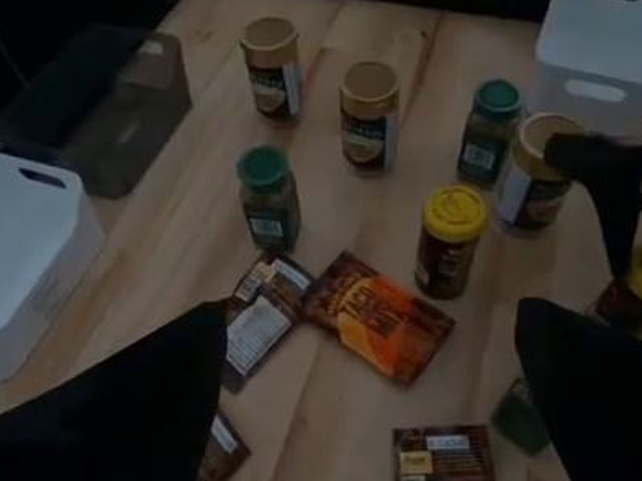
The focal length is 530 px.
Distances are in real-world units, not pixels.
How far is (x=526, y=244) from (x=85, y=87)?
0.527 m

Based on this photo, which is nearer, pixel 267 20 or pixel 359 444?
pixel 359 444

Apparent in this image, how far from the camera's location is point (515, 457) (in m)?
0.407

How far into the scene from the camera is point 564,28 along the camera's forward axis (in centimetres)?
56.6

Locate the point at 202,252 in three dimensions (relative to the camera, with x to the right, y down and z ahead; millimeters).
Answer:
(-120, 12, 535)

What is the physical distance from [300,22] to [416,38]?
16.7 cm

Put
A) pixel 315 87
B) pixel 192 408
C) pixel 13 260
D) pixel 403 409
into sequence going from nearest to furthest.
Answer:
1. pixel 192 408
2. pixel 403 409
3. pixel 13 260
4. pixel 315 87

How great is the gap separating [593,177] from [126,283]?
418 mm

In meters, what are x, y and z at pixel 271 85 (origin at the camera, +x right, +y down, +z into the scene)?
(-0.054, -0.168, 0.574)

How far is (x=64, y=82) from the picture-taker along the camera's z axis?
1.964 feet

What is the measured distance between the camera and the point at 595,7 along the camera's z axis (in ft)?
1.916

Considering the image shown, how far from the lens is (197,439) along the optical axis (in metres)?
0.090

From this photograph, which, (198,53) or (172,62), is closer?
(172,62)

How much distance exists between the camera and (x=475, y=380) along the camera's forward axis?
17.42 inches

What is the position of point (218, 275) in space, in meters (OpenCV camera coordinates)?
(-0.100, 0.034, 0.519)

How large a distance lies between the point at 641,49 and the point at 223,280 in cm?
49.0

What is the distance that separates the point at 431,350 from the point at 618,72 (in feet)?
1.118

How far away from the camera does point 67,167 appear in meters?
0.567

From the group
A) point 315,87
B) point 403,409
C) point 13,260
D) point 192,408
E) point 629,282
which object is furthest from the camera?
point 315,87

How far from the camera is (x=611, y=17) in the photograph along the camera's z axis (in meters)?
0.573

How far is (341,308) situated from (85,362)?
0.235 metres

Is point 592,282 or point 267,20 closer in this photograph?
point 592,282

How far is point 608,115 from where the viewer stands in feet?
1.830
